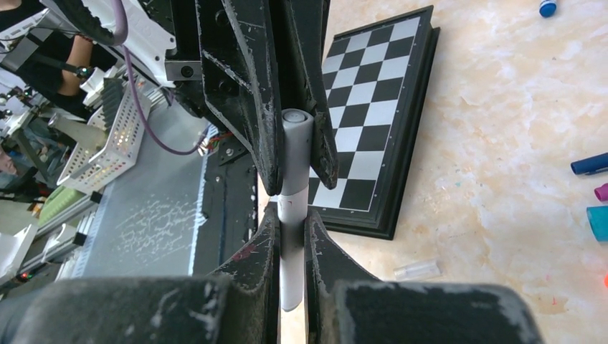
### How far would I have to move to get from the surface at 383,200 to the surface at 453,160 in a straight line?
That's roughly 4 inches.

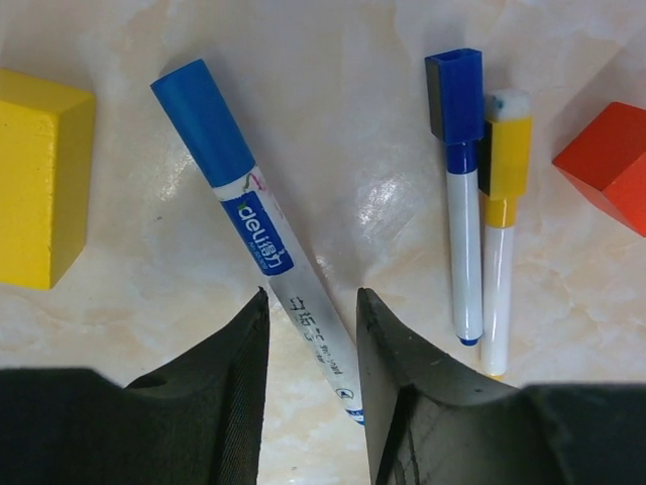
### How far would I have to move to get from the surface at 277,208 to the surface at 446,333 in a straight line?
That's roughly 3 inches.

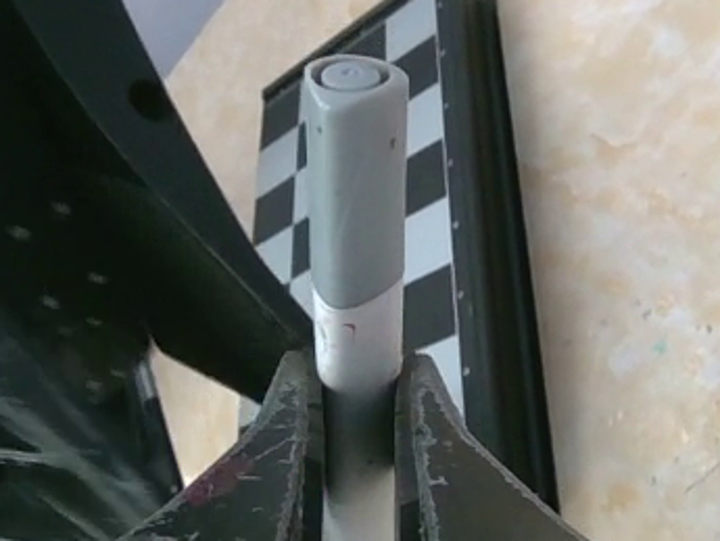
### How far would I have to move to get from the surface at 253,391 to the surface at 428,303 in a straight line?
That's roughly 9 inches.

